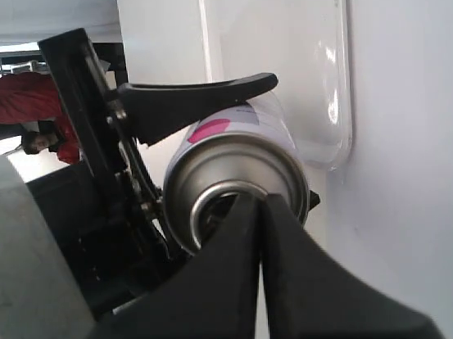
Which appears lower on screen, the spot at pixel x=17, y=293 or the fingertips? the spot at pixel x=17, y=293
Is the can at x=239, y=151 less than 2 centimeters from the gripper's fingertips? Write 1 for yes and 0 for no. 0
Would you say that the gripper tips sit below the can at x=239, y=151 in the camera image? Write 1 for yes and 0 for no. 1
